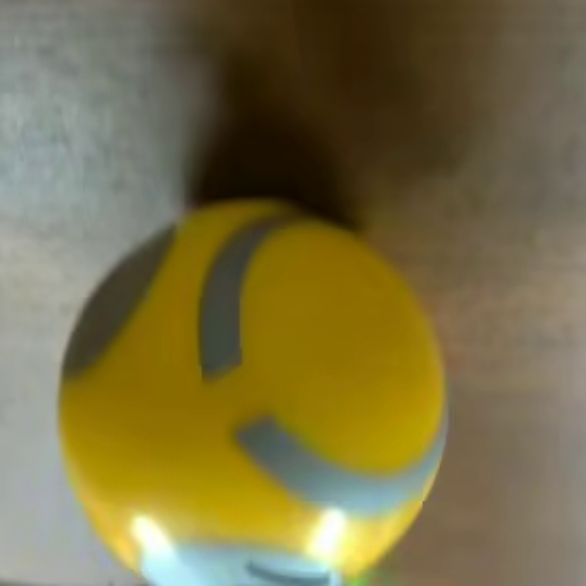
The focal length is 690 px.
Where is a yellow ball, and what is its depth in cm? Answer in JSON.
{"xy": [255, 404], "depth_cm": 8.0}
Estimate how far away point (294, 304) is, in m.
0.09
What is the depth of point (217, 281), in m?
0.09
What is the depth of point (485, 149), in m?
0.10
